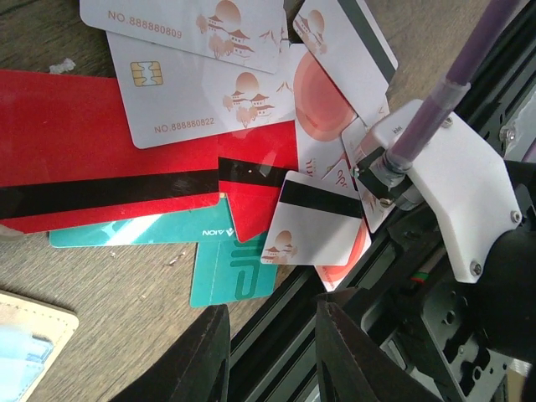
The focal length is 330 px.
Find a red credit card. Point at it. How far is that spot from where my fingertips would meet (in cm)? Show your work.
Where the fingertips would meet: pixel (273, 323), depth ≈ 9.5 cm
Red credit card: pixel (73, 169), depth ≈ 11.9 cm
Ahead = object depth − fingertip depth = 11.9 − 9.5 = 2.4 cm
Right of the fingertips ≈ -7.3 cm
Down from the fingertips ≈ -4.7 cm
Total distance = √(ahead² + right² + down²) = √(2.4² + (-7.3)² + (-4.7)²) = 9.0 cm
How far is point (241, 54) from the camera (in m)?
0.148
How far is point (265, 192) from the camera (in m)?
0.176
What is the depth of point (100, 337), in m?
0.144
